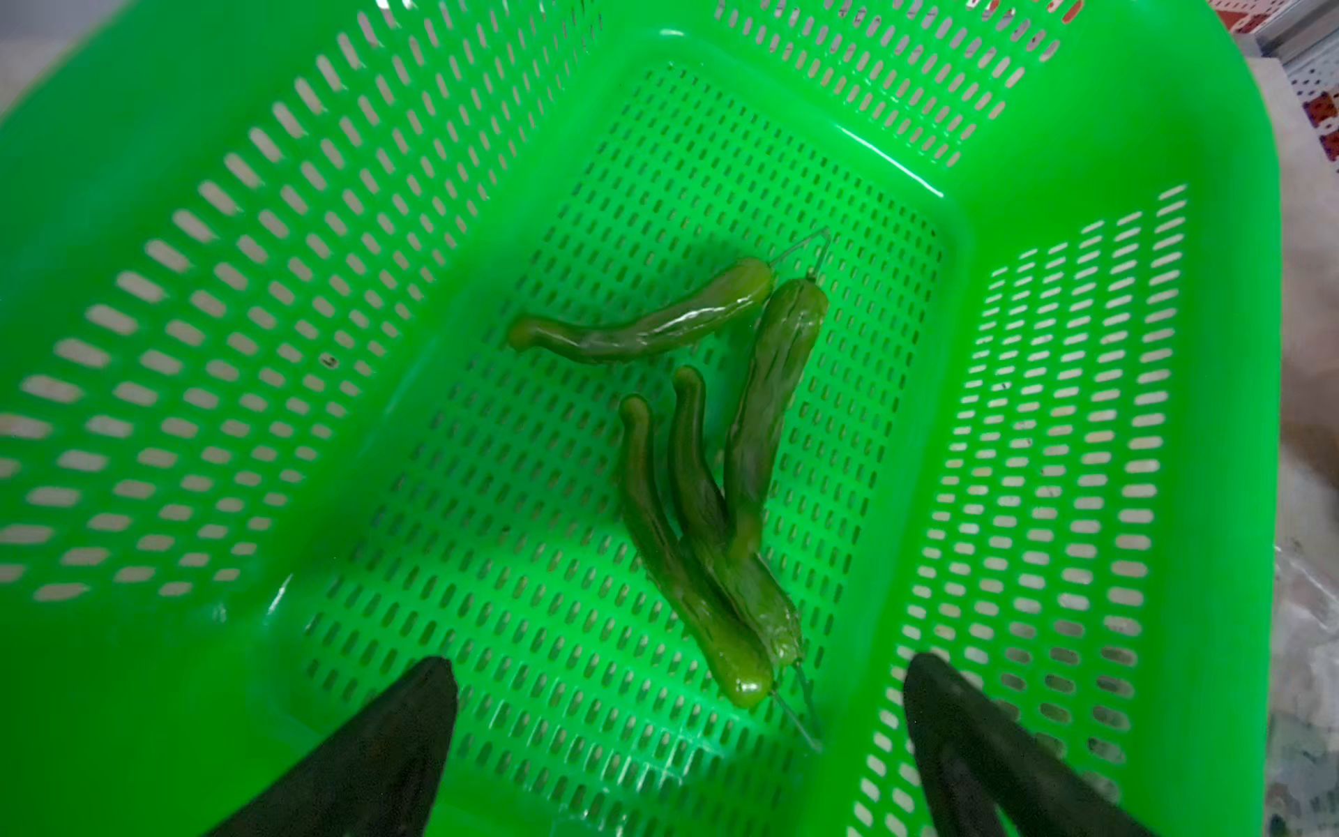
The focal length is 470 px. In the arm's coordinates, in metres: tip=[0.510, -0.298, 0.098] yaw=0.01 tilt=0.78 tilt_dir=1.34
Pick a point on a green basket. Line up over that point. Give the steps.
Green basket: pixel (309, 489)
Going straight down, the gripper lands at: (625, 627)
Offset right in the image ≈ -0.101 m
Offset up in the image ≈ 0.041 m
Image right, in the arm's axes = (cos(yaw), sin(yaw)) = (cos(0.01), sin(0.01)) = (1.000, 0.010)
Image up, in the arm's axes = (-sin(yaw), cos(yaw)) = (-0.010, 1.000)
Move = offset right * image right + offset up * image up = -0.101 * (1.000, 0.010) + 0.041 * (-0.010, 1.000) = (-0.101, 0.040) m
Target = tip + move = (0.510, -0.298) + (-0.101, 0.040) = (0.409, -0.258) m
Length of the move = sqrt((-0.101)^2 + 0.040^2) = 0.109 m
Already lined up (within 0.02 m)? 0.109 >= 0.02, so no
